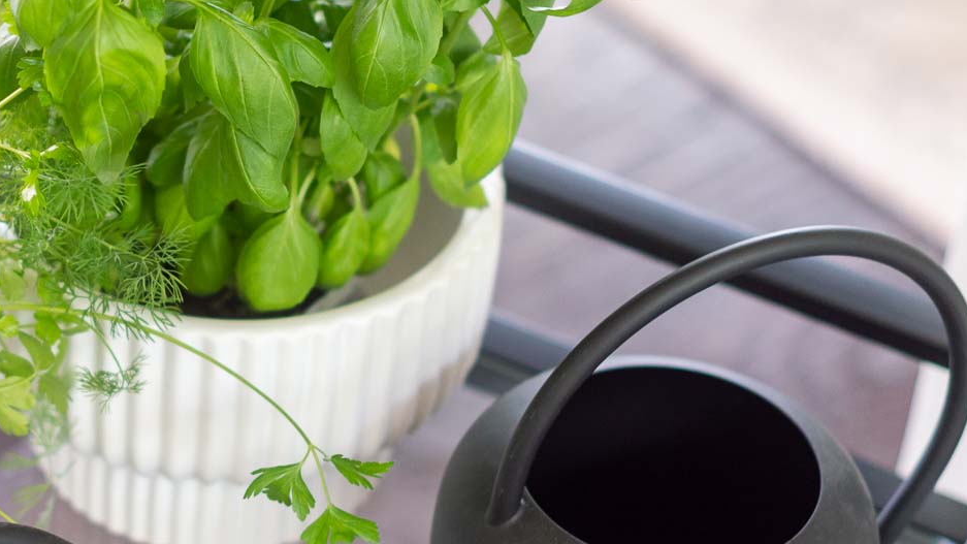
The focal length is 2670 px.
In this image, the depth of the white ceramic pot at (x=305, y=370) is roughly 87.7 cm.
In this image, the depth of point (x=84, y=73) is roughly 75.6 cm.
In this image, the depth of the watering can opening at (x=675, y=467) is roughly 86.5 cm.
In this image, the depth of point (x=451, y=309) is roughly 91.8 cm.
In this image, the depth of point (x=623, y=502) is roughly 87.5 cm.
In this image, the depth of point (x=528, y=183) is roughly 103.2 cm.
